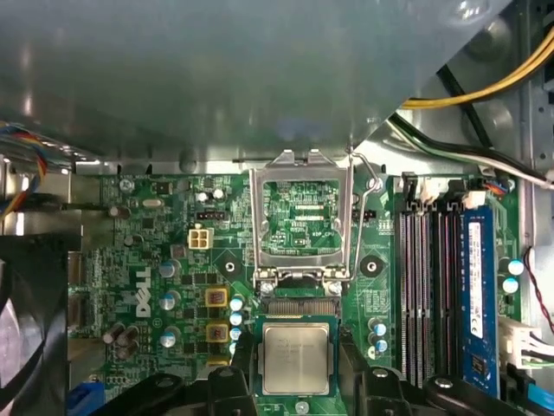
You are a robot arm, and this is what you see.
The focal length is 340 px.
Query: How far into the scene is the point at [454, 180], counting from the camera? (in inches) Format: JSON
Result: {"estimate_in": 6.6}
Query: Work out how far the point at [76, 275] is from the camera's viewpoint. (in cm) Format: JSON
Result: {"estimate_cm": 17.8}
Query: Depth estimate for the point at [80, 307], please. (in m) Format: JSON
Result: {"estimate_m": 0.179}
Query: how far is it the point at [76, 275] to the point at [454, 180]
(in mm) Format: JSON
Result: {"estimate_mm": 199}
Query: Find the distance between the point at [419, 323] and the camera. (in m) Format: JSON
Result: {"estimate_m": 0.176}
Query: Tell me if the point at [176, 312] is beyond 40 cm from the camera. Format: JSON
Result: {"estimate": false}
